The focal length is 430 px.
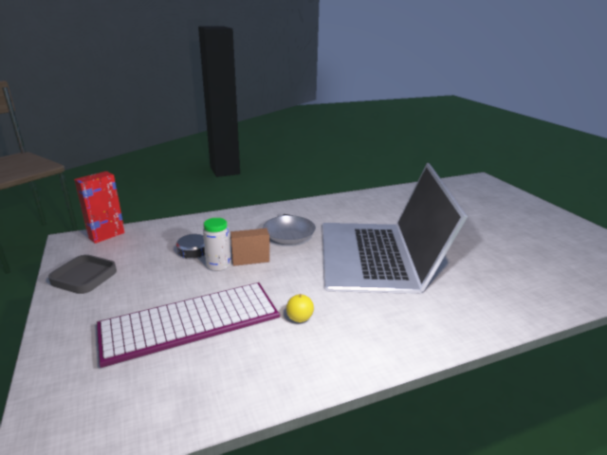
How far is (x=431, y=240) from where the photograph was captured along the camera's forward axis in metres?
1.044

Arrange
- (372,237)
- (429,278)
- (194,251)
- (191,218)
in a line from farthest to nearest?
1. (191,218)
2. (372,237)
3. (194,251)
4. (429,278)

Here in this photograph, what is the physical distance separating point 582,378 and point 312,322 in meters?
1.322

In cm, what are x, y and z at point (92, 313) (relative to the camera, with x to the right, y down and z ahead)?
(-45.9, 18.7, 93.8)

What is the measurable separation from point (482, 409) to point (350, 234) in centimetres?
82.7

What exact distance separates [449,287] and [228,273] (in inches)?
21.47

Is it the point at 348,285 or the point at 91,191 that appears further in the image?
the point at 91,191

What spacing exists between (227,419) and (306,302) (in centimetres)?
28.3

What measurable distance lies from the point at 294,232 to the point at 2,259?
5.648 ft

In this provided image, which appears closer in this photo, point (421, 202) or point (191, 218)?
point (421, 202)

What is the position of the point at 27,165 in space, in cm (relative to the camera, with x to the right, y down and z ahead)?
(-145.2, -32.7, 227.3)

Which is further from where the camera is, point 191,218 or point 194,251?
point 191,218

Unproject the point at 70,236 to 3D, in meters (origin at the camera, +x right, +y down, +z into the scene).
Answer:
(-0.667, 0.026, 1.236)

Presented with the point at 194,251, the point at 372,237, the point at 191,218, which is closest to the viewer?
the point at 194,251

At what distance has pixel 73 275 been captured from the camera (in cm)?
105.9

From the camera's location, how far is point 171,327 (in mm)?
877

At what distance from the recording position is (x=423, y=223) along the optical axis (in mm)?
1119

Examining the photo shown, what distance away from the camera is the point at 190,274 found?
107.7 centimetres

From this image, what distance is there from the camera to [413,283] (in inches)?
40.88

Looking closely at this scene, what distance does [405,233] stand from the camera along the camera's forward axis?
1.218 metres

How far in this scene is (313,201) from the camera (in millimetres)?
1486

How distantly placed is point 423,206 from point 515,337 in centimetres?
40.4

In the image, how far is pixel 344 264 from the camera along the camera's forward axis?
3.634ft
